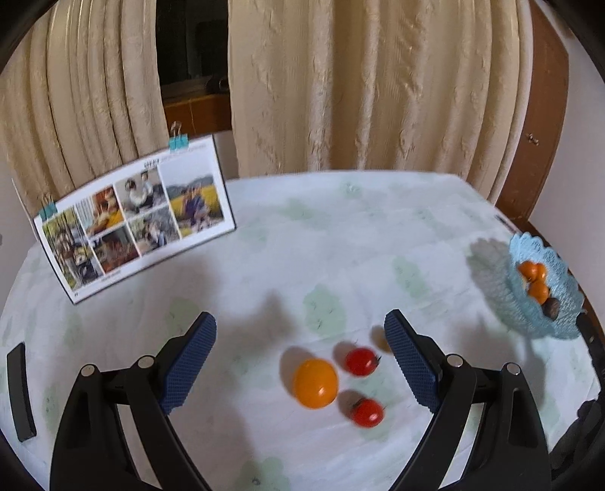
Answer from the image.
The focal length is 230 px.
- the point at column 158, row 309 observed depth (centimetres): 23.2
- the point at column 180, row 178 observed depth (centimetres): 26.8
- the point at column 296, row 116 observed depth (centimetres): 52.0
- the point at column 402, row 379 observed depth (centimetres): 18.3
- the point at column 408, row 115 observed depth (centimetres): 54.7
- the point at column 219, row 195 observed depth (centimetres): 30.7
